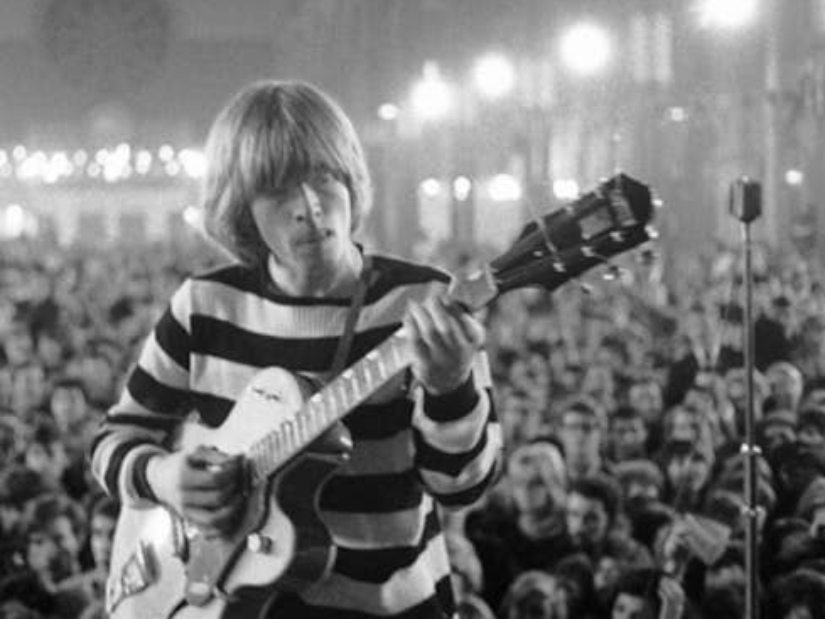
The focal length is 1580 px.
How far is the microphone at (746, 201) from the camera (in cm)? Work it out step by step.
Edges: (745, 177), (745, 224)
Actual size parallel to the image plane ≈ 14.6 cm
Size in the image = 224 − 177 = 47 px
Distance from the camera = focal length × actual size / size in the image = 1580 × 14.6 / 47 = 490.8 cm
